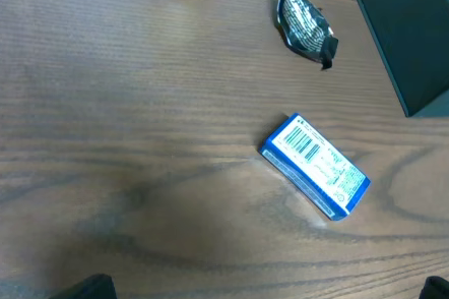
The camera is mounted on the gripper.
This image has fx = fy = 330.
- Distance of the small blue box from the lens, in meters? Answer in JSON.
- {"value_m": 0.230}
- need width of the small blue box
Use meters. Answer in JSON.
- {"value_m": 0.039}
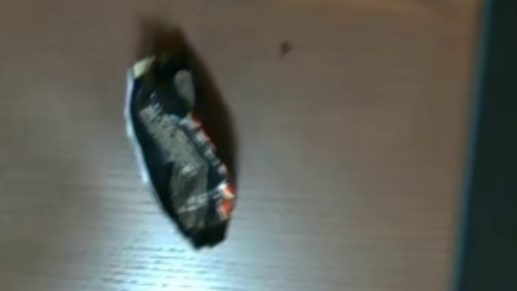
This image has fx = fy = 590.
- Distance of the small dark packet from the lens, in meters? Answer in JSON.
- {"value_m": 0.233}
